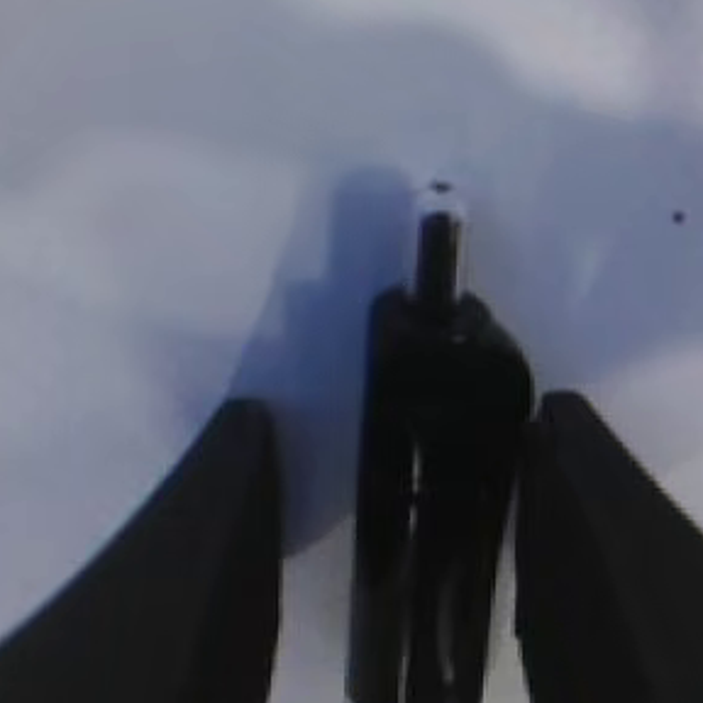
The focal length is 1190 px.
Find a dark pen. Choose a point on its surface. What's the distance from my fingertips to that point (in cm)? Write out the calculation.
Where the fingertips would meet: pixel (390, 432), depth: about 12.1 cm
Dark pen: pixel (450, 384), depth: about 10.9 cm
Forward = object depth - fingertip depth = 10.9 - 12.1 = -1.2 cm
Right of the fingertips: about 0.6 cm
Down from the fingertips: about -0.7 cm
Straight-line distance = sqrt(forward^2 + right^2 + down^2) = sqrt((-1.2)^2 + 0.6^2 + (-0.7)^2) = 1.5 cm
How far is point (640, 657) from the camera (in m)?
0.074
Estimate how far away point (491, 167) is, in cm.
11.2
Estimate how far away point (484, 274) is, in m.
0.115
